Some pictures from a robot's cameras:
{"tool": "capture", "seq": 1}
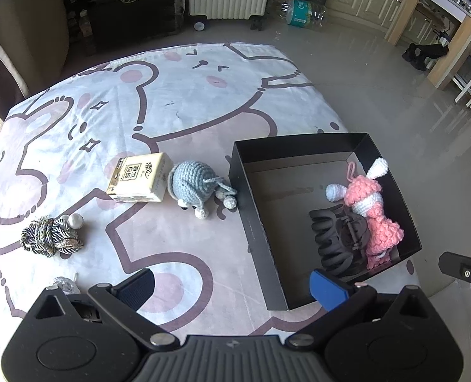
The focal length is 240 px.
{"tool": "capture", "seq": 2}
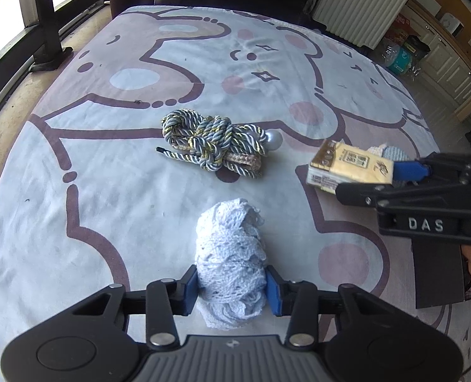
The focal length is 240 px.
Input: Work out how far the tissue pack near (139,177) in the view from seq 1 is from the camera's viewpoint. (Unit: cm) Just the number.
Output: 24.3
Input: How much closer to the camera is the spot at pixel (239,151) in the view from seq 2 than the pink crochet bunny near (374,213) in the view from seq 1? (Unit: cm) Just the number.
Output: 5.7
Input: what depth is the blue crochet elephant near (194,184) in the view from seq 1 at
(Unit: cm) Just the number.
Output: 24.0
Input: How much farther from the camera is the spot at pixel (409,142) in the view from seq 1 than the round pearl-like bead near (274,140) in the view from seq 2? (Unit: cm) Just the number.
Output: 48.5
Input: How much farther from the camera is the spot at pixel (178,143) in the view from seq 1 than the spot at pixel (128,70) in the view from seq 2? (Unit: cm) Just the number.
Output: 7.4
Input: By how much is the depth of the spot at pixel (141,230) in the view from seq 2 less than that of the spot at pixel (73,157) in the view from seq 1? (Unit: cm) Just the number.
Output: 13.3
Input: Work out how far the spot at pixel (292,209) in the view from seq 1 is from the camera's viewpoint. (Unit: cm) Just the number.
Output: 28.6
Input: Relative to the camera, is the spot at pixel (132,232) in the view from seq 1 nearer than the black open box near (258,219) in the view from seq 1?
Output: Nope
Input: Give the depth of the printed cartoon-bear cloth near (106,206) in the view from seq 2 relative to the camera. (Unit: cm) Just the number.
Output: 16.6
